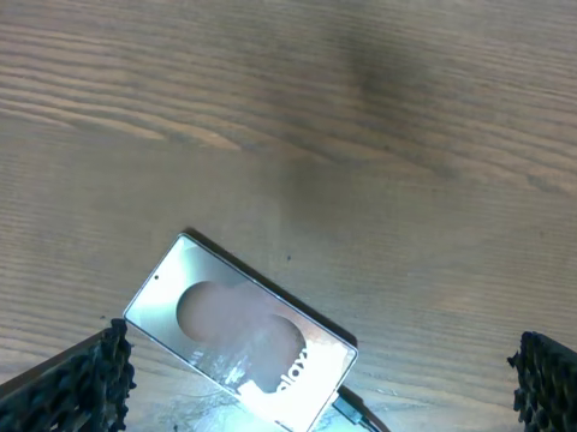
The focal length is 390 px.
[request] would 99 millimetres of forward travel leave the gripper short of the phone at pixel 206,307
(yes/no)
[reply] yes
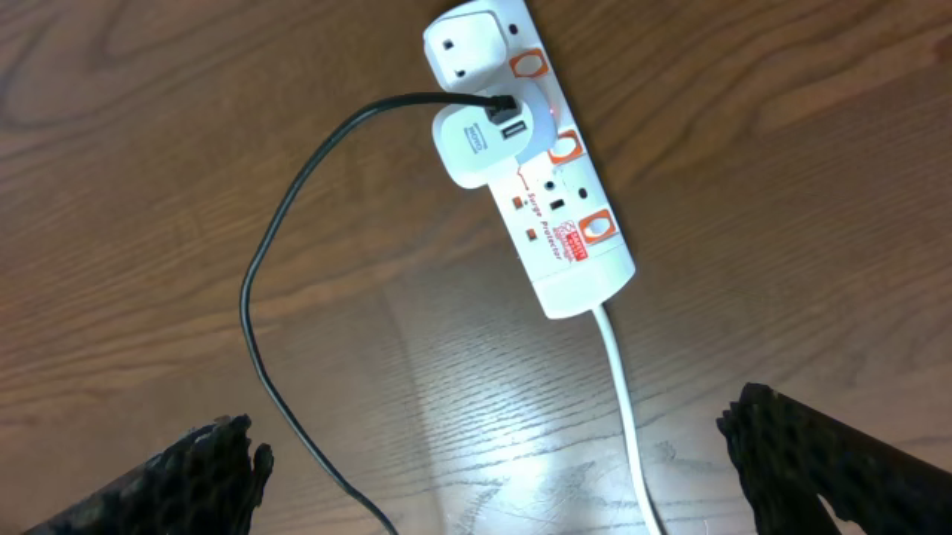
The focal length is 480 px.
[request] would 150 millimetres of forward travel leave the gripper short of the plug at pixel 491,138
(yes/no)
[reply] yes
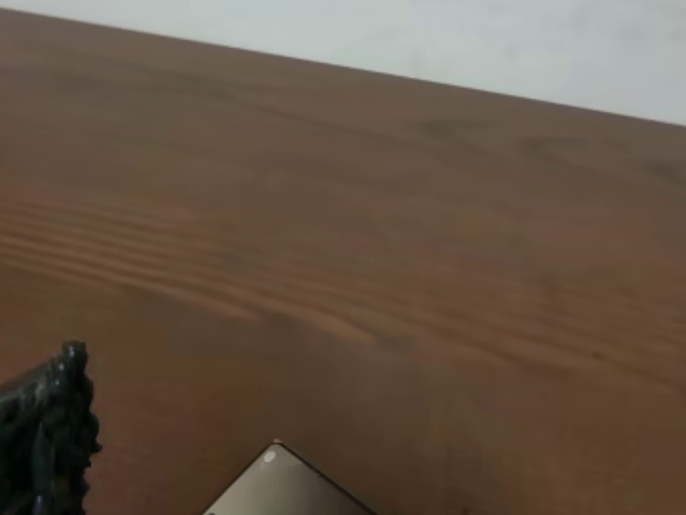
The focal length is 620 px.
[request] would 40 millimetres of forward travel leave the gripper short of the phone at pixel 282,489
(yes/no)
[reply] yes
